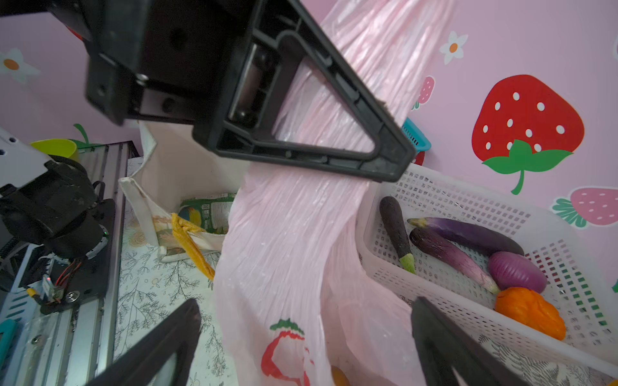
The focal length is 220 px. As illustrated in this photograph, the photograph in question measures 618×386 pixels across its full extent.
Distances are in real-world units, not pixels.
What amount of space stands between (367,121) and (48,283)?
0.466 meters

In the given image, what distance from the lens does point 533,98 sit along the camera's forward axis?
0.415m

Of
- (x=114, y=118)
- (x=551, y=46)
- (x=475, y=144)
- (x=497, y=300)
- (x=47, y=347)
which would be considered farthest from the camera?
(x=475, y=144)

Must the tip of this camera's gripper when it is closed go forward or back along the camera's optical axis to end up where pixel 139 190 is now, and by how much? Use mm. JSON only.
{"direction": "forward", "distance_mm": 139}

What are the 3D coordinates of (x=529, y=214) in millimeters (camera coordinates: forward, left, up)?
(415, -431, -48)

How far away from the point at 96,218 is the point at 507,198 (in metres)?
0.789

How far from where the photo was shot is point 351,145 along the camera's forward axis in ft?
0.298

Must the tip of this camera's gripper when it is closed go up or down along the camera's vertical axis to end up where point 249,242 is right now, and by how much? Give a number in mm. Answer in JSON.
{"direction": "up", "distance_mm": 22}

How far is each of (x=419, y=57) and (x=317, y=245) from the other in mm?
82

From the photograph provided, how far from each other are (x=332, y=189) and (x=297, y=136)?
0.028m

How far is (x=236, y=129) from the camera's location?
87 millimetres

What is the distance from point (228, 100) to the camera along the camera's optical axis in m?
0.084

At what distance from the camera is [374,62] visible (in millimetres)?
85

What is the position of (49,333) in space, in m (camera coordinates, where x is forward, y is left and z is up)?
(0.288, 0.340, -0.182)

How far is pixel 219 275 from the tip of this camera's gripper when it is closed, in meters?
0.066

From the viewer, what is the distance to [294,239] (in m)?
0.108

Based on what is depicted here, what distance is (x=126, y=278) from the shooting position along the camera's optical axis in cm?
34.7

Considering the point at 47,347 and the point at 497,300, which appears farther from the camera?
the point at 497,300

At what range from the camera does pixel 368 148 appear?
89mm

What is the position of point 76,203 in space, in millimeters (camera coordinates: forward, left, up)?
(305, 323, -21)

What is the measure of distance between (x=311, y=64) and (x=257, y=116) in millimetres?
30

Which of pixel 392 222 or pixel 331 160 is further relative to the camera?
pixel 392 222

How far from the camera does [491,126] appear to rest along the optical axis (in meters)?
0.482

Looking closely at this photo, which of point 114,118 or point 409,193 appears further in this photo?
point 409,193

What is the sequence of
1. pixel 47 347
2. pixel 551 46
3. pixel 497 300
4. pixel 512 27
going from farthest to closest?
pixel 512 27, pixel 551 46, pixel 497 300, pixel 47 347

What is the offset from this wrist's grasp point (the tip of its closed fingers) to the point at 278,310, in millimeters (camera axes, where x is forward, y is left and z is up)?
(22, 13, -11)

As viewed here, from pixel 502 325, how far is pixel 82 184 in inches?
22.97
